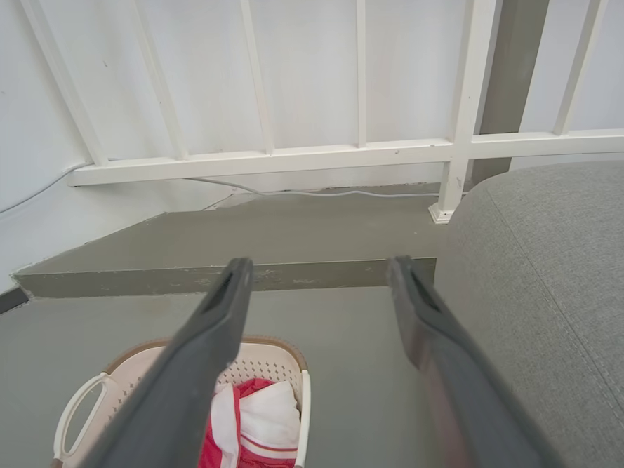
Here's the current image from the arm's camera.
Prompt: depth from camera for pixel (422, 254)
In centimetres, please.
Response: 69.6 cm

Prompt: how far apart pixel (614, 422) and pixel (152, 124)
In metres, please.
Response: 0.944 m

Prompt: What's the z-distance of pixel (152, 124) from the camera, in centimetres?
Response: 84.2 cm

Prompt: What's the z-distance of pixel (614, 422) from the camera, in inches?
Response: 7.7 in

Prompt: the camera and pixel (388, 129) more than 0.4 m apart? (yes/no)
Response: Yes

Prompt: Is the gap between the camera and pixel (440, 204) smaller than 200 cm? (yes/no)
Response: Yes

